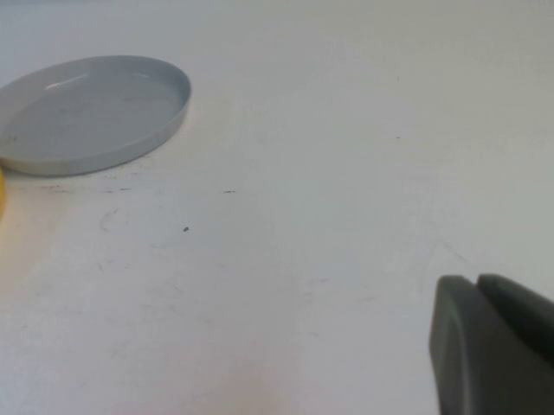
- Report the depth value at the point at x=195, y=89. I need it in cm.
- Around 46.7cm.
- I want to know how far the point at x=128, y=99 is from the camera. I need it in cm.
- Roughly 45.0cm.
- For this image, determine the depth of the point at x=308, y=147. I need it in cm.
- Somewhere near 39.4cm.
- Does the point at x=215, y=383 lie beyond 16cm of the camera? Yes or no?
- Yes
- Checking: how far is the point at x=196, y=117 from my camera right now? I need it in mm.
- Roughly 430mm from the viewpoint.
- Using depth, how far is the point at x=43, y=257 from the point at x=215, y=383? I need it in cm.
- My estimate is 13.9cm.
